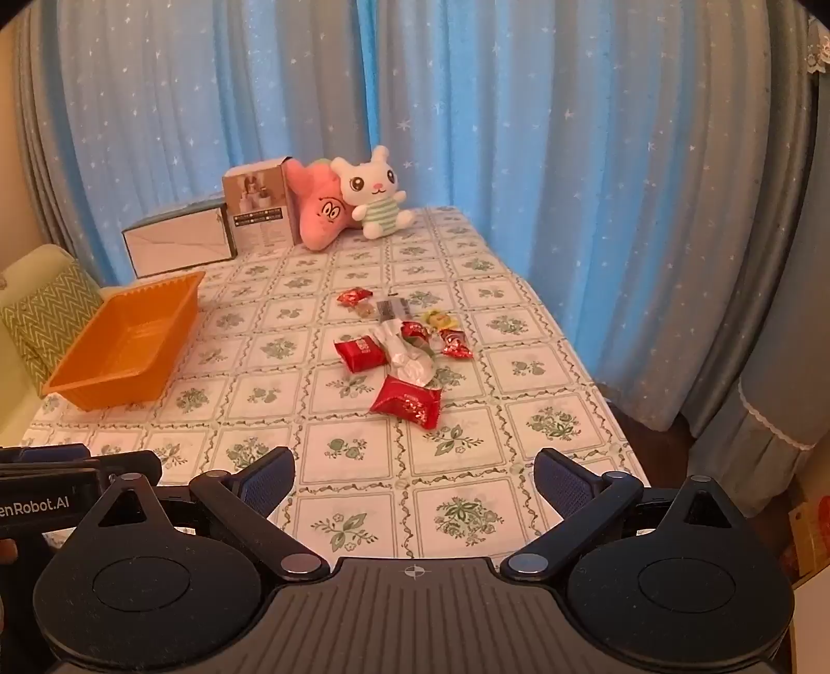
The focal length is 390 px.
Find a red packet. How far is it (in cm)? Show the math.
Position in the image: (407, 402)
Endpoints: (379, 392), (440, 412)
Apparent size = √((440 − 379)² + (412 − 392)²) = 64 px
Real size ≈ 6.3 cm
Depth = focal length × real size ÷ apparent size = 390 × 6.3 ÷ 64 = 38.4 cm
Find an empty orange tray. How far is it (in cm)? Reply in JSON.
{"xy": [109, 389], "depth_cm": 38.4}
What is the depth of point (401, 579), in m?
0.05
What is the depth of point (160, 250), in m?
0.72
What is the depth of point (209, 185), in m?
1.00
